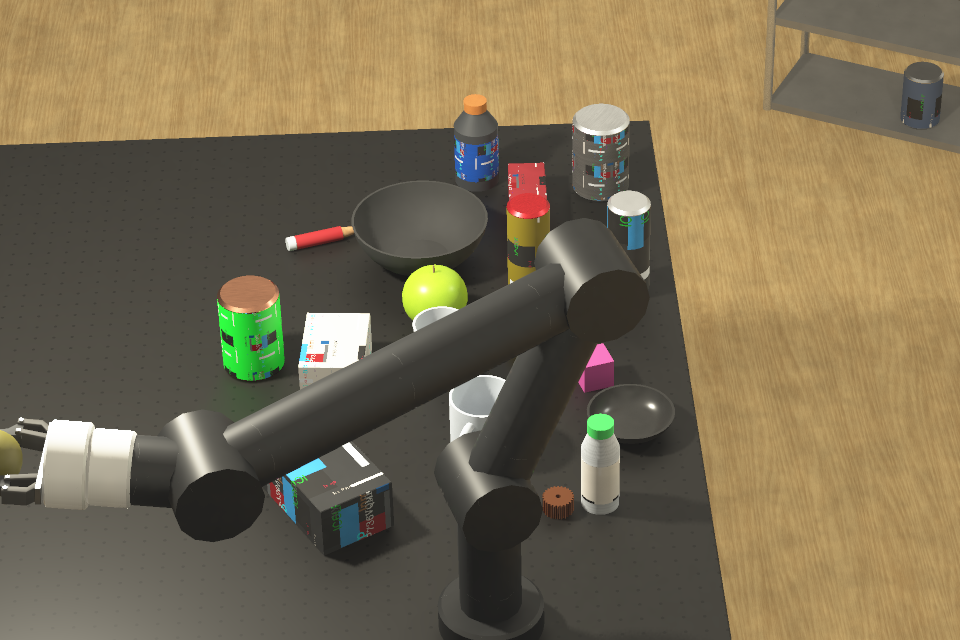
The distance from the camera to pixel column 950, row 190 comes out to 5.01m.
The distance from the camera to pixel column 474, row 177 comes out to 3.57m.
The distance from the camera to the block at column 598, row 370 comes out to 3.23m.
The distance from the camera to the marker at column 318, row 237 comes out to 3.48m.
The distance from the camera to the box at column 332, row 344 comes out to 3.24m.
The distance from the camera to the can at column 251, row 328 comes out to 3.22m.
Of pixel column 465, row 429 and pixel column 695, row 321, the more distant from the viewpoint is pixel column 695, row 321.
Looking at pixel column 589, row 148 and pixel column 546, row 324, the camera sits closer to pixel column 546, row 324.
